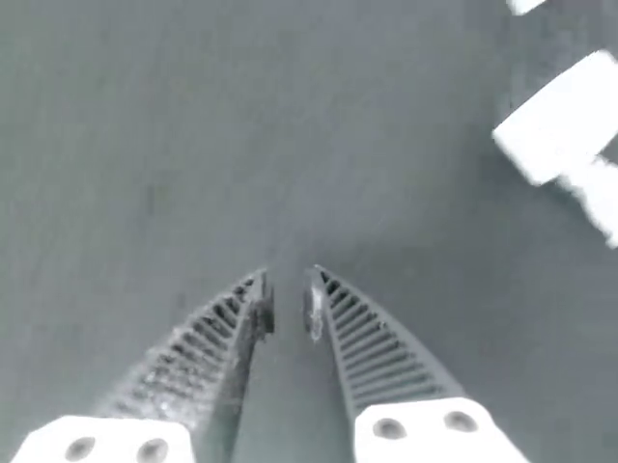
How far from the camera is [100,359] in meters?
0.148

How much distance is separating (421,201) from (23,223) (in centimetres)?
14.8

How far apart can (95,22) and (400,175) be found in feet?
0.468

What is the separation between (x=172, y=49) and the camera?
0.600ft

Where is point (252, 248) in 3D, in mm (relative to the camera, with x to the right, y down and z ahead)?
(-19, 8, 161)

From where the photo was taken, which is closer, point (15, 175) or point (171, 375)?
point (171, 375)

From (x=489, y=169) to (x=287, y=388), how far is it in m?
0.112

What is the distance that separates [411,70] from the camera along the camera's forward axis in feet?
0.599

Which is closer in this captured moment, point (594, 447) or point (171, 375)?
point (171, 375)

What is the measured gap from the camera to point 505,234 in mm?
165

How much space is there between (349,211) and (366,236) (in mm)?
12

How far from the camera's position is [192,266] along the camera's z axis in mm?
158

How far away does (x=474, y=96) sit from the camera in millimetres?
181

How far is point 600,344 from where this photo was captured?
0.154 meters

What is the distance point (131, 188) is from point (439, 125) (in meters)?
0.123

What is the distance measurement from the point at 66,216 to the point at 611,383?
0.664ft

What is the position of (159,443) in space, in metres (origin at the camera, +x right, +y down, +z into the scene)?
(-0.023, 0.035, 0.070)

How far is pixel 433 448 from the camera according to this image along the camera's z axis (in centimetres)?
7.4

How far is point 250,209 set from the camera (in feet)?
0.540

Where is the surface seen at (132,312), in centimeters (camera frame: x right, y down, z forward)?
(-5.9, 3.0, 15.3)

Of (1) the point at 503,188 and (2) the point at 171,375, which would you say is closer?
(2) the point at 171,375
